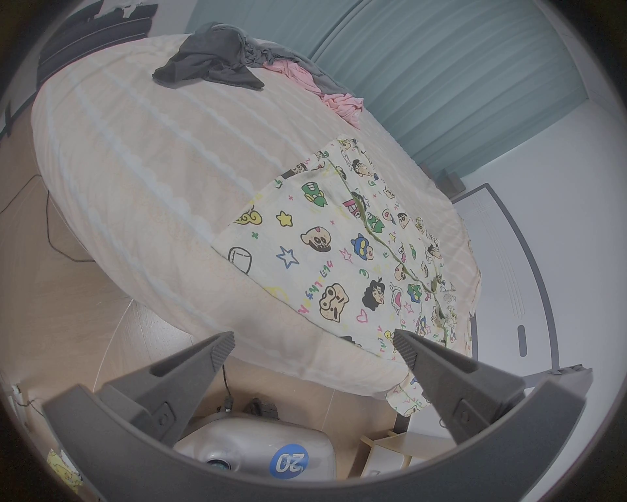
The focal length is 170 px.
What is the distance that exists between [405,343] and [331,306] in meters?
0.13

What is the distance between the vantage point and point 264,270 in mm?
170

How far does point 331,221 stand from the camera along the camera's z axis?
0.820ft

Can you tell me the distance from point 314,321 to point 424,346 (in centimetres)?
13.7

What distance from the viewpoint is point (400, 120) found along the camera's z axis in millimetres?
1117

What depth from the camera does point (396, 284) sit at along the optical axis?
300mm

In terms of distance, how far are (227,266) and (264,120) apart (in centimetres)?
28.5

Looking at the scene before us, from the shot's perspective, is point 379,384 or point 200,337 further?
point 379,384

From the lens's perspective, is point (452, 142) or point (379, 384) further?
point (452, 142)

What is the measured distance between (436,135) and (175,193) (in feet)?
6.06

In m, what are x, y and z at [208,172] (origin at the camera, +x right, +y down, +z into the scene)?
(-0.122, -0.092, 0.168)

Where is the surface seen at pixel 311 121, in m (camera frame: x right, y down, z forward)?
(-0.002, -0.327, 0.364)

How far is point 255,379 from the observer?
0.46 metres

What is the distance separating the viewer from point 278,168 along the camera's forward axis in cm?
23.6

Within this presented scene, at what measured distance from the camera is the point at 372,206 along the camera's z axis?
0.35m

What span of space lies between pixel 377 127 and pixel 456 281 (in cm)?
93.0

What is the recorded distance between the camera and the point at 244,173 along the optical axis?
199mm

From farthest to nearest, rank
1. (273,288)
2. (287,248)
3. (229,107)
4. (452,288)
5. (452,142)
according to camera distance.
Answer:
(452,142) > (452,288) > (229,107) > (287,248) > (273,288)

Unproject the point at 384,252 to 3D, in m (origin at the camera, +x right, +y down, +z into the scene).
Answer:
(0.139, 0.002, 0.309)

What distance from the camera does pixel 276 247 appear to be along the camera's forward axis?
18.6 centimetres

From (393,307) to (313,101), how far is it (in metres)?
0.64

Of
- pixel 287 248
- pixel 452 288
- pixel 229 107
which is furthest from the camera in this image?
pixel 452 288
